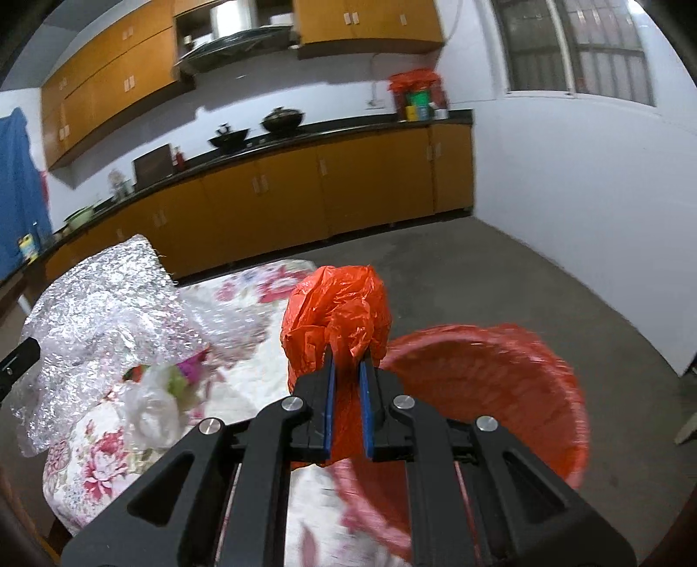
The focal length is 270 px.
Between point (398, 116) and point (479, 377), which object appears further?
point (398, 116)

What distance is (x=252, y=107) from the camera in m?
1.70

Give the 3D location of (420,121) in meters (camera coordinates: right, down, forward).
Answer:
(0.491, -1.098, 1.540)

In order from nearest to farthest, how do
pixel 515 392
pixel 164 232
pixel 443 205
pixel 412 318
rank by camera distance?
1. pixel 515 392
2. pixel 412 318
3. pixel 164 232
4. pixel 443 205

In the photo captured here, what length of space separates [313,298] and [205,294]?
0.47 metres

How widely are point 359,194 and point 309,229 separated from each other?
40.6cm

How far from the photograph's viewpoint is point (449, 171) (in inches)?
68.74

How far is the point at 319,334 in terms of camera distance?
4.79 inches

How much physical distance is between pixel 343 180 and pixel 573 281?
1523 millimetres

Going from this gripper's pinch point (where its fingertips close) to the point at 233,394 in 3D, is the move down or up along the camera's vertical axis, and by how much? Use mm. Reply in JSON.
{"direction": "down", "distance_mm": 99}

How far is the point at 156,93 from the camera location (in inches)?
46.64

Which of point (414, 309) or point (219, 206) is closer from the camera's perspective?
point (414, 309)

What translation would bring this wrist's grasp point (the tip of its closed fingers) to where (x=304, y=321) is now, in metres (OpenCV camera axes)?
(-0.022, -0.018, -0.002)

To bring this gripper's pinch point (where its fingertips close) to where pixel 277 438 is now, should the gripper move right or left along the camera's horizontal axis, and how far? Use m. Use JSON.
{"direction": "left", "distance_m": 0.020}

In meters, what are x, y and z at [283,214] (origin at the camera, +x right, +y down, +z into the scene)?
(-0.420, -0.450, 1.681)

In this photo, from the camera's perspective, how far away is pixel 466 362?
0.33 m

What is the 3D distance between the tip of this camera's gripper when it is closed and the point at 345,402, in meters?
0.02

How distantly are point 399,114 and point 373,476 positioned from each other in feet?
7.66

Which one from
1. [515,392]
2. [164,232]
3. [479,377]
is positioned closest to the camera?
[515,392]

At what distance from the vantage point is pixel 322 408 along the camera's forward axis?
80 mm

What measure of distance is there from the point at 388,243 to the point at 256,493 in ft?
5.79

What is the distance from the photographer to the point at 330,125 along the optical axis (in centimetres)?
190.9

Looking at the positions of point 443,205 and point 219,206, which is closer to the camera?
point 219,206

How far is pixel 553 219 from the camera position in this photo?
3.818ft

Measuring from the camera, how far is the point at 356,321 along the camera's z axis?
0.12m

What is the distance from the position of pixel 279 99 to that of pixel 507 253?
6.588ft

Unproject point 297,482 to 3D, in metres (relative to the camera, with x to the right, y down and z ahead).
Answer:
(-0.045, 0.177, 0.189)
